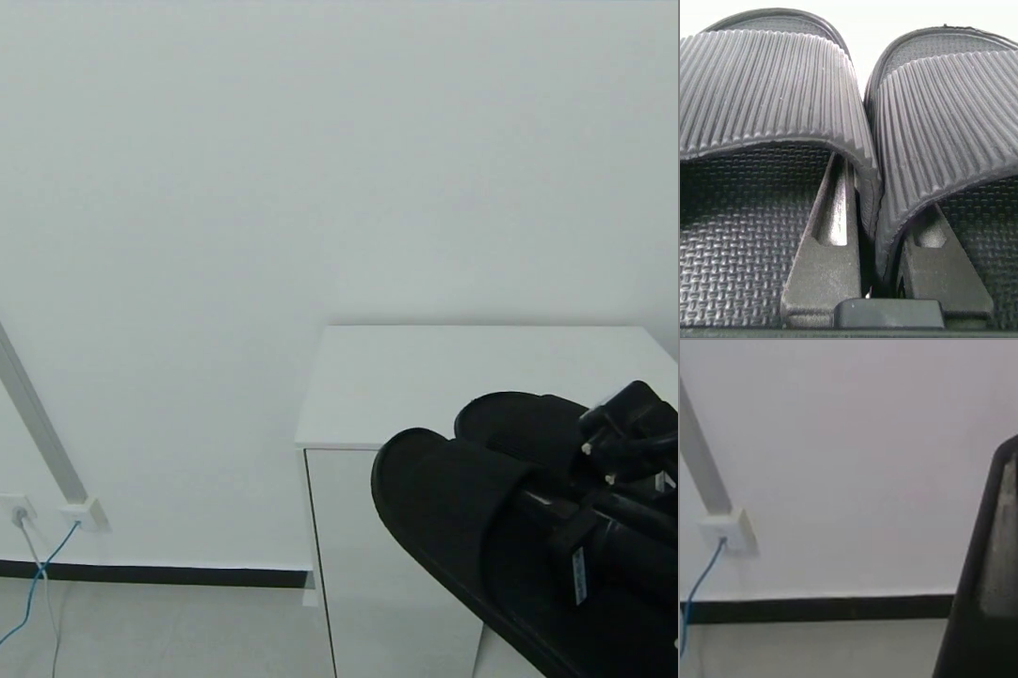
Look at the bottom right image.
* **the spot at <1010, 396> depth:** 27.9 in
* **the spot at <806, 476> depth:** 33.9 in
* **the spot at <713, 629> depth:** 45.0 in
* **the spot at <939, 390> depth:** 28.4 in
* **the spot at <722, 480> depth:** 35.1 in
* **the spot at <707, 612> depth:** 44.3 in
